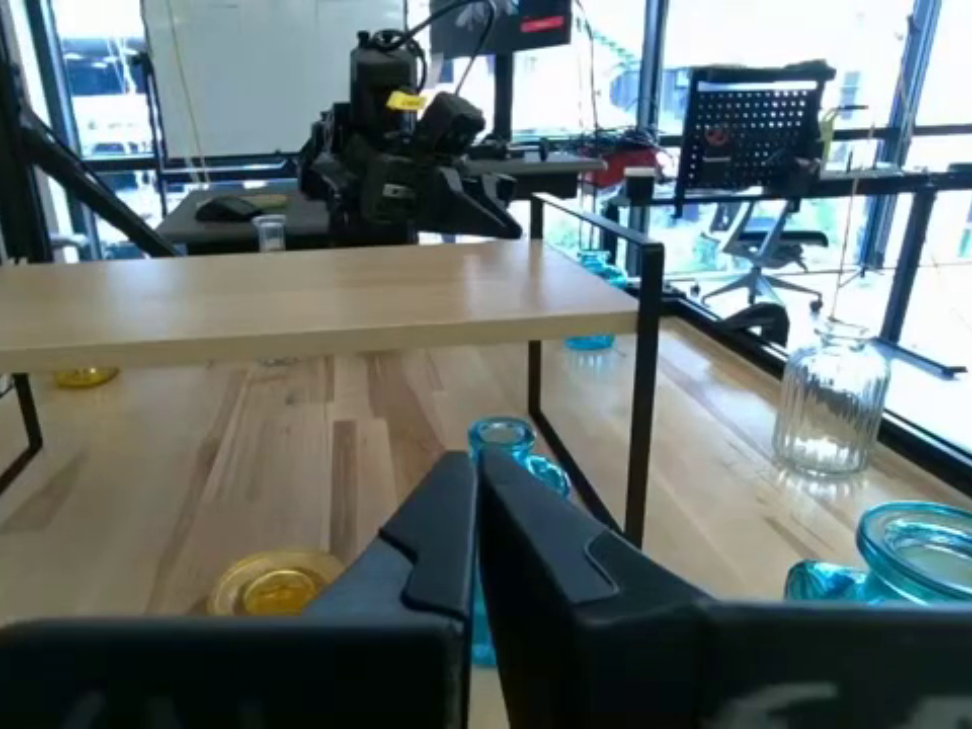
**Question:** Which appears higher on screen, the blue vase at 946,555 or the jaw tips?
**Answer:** the jaw tips

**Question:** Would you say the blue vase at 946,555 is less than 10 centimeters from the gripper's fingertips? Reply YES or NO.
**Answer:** NO

